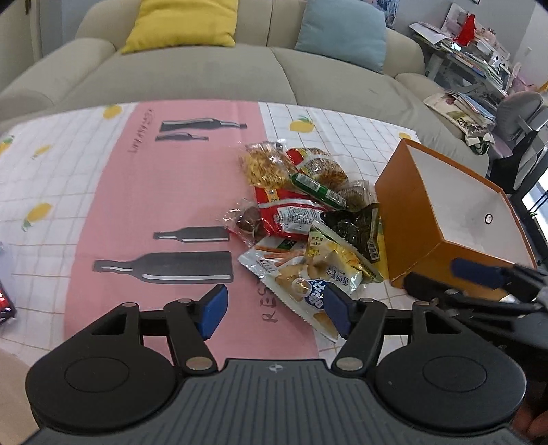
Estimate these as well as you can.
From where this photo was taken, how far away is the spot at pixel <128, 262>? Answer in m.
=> around 0.273 meters
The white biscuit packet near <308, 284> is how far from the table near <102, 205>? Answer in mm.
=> around 305 millimeters
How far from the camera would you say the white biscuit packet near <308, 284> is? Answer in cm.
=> around 26.0 centimeters
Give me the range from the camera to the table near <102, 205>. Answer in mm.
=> around 310 millimeters
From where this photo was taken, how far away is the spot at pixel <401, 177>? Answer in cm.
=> around 35.9 centimeters
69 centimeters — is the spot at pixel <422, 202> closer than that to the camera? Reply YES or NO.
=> YES
